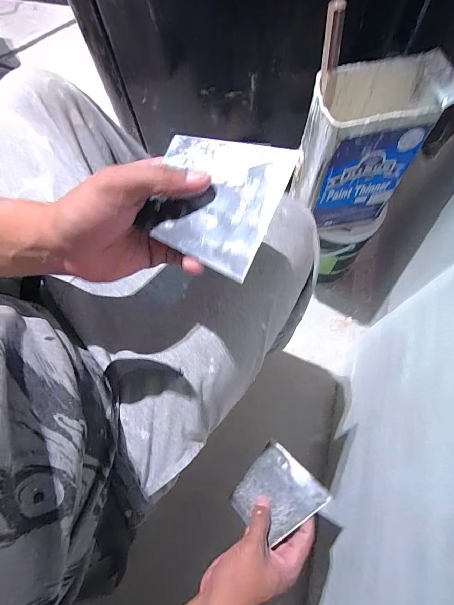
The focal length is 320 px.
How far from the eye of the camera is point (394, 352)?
47.6 cm

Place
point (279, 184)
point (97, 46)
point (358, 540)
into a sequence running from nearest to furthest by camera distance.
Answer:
point (279, 184), point (358, 540), point (97, 46)

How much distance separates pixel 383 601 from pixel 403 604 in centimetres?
4.8

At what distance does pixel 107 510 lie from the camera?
0.344 m

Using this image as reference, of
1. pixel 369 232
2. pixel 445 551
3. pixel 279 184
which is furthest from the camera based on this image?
pixel 369 232

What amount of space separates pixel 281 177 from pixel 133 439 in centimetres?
27.9

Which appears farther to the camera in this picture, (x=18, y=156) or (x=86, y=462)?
(x=18, y=156)

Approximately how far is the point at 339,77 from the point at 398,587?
61.6 centimetres

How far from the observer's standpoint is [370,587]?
0.382 metres

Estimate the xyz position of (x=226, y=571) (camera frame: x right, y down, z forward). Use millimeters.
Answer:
(0, 300, 355)

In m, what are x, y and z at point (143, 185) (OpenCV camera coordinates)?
(-0.056, -0.078, 0.220)

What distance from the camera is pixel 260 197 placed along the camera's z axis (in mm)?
224

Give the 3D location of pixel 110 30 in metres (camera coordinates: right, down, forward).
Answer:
(-0.231, -0.541, 0.662)

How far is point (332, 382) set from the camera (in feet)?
2.415

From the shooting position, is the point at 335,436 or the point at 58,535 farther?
the point at 335,436

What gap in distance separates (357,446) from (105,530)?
408 millimetres

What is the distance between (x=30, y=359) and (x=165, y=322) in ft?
0.397

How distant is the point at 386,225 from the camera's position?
2.572 ft

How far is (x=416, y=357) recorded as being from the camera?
1.323 ft

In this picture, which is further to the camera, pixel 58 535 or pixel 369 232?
pixel 369 232

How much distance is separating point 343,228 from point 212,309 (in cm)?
41.3

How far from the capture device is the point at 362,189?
0.527m

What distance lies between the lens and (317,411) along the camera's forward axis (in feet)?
2.418
